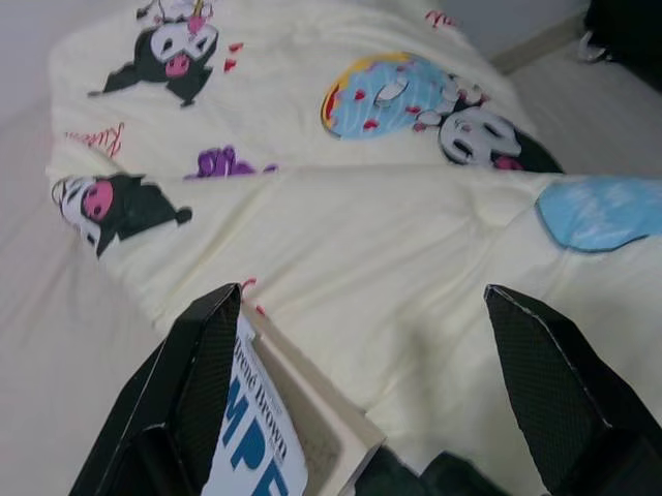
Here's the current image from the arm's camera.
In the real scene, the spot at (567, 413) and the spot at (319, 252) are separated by 9.6 inches, point to point.
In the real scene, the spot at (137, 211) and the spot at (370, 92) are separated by 10.4 inches, point to point.
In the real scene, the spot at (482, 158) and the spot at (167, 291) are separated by 11.9 inches, point to point.
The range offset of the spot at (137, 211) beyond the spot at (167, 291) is 2.5 inches.
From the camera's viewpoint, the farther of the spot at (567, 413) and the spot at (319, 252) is the spot at (319, 252).
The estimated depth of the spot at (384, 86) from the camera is 16.9 inches.
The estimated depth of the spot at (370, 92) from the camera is 16.5 inches.
